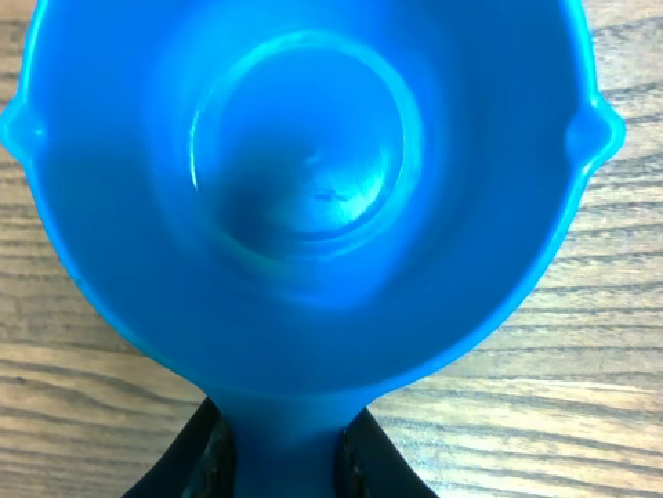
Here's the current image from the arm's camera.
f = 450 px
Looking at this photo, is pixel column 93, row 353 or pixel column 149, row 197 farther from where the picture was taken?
Pixel column 93, row 353
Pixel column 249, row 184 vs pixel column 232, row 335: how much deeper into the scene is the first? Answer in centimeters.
Roughly 2 centimeters
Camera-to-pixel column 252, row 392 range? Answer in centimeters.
Roughly 7 centimeters
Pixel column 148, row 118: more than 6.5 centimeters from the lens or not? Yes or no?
Yes
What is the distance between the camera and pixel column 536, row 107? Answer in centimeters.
Roughly 8 centimeters
